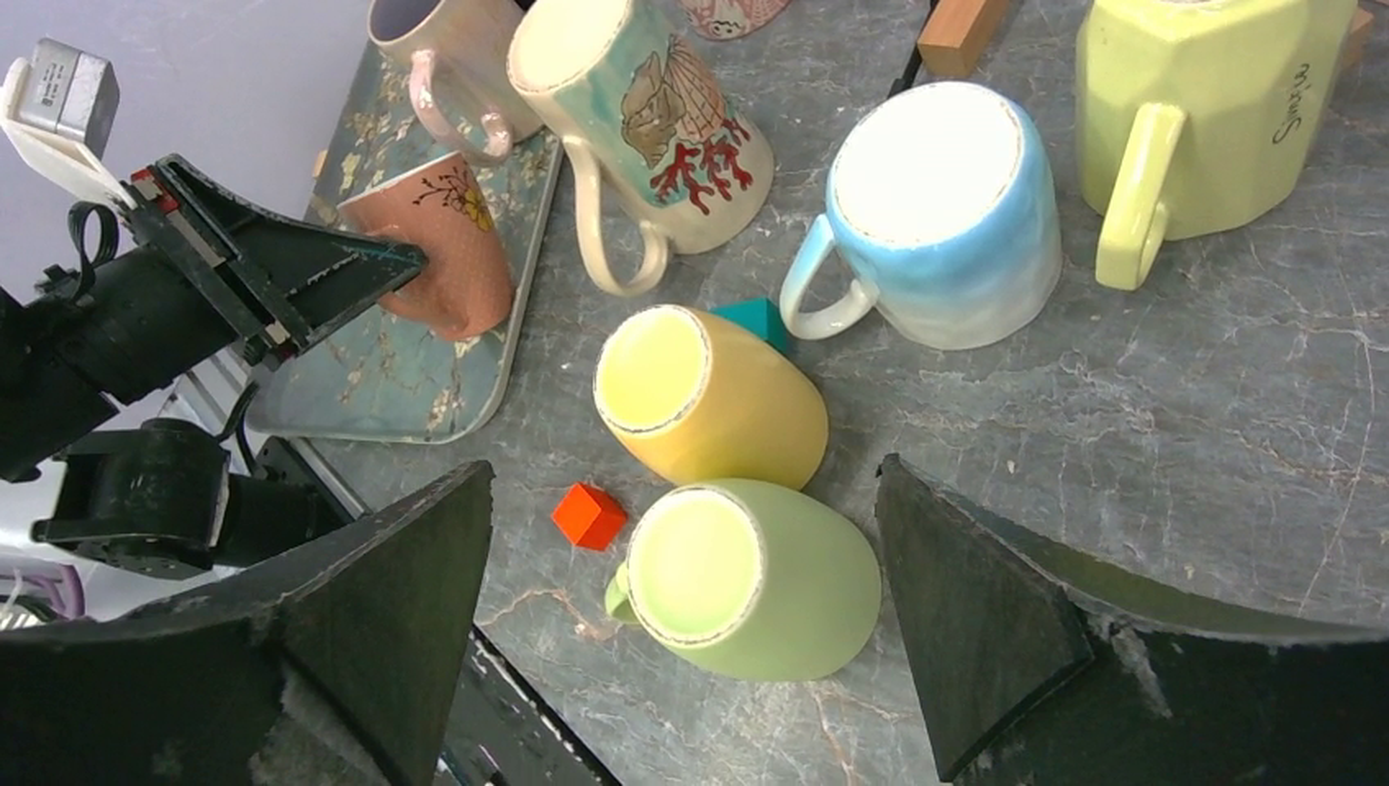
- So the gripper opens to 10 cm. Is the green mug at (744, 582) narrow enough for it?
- yes
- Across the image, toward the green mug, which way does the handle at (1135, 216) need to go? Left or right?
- left
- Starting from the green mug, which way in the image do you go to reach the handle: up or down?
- up
